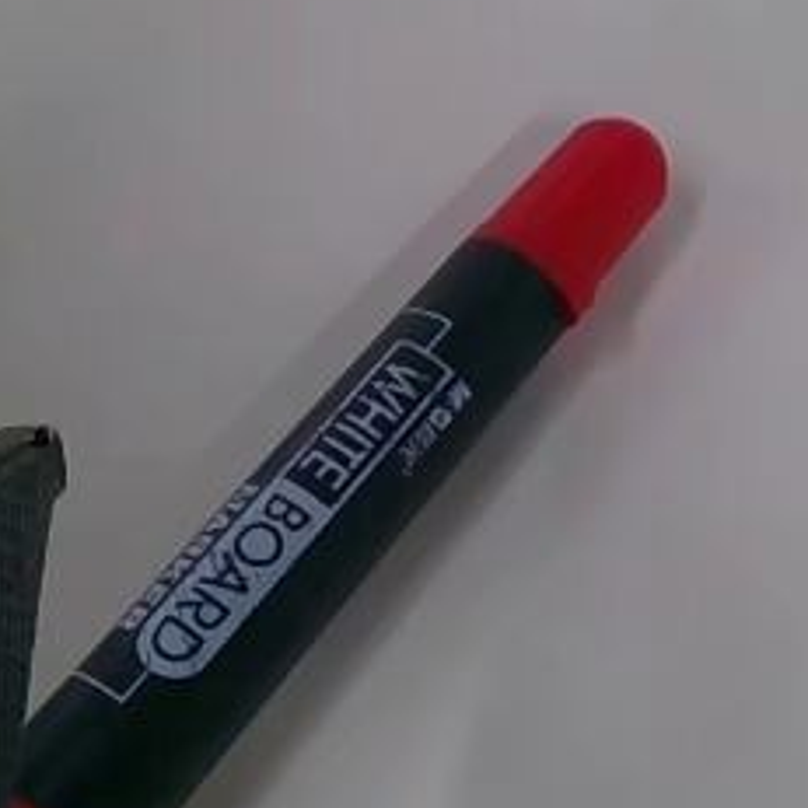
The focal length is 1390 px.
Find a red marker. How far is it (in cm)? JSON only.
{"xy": [127, 739], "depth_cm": 14.7}
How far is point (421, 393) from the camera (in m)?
0.173
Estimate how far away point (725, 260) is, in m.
0.206
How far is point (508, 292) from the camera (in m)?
0.182
